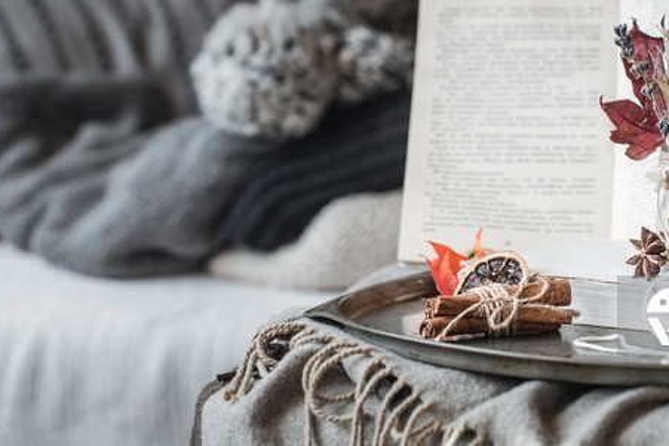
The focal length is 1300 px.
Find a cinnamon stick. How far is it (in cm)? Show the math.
Pixel: (484, 328)
Opposite edges: (419, 328), (577, 314)
Span in pixels = √((577 − 419)² + (328 − 314)²) = 159 px
Real span ≈ 8.4 cm
Distance from the camera = focal length × real span / span in pixels = 1300 × 8.4 / 159 = 68.7 cm
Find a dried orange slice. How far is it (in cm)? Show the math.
Pixel: (493, 271)
Opposite edges: (459, 279), (525, 264)
Span in pixels = √((525 − 459)² + (279 − 264)²) = 68 px
Real span ≈ 3.9 cm
Distance from the camera = focal length × real span / span in pixels = 1300 × 3.9 / 68 = 74.6 cm
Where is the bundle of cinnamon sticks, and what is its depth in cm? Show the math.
Pixel: (522, 320)
Opposite edges: (423, 320), (568, 303)
Span in pixels = √((568 − 423)² + (320 − 303)²) = 146 px
Real span ≈ 7.9 cm
Distance from the camera = focal length × real span / span in pixels = 1300 × 7.9 / 146 = 70.3 cm
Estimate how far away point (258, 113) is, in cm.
111.2
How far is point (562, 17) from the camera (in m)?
0.904
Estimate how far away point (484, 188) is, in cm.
89.1
